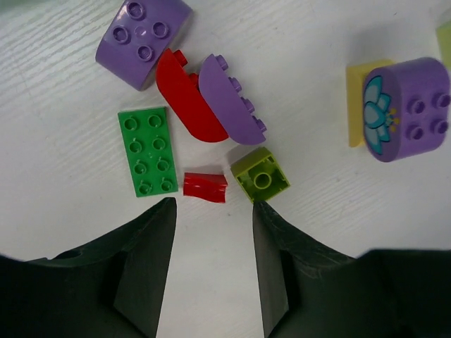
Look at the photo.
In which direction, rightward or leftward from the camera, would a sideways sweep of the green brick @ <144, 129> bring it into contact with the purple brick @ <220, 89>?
rightward

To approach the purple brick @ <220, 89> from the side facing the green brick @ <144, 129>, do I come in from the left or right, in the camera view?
left

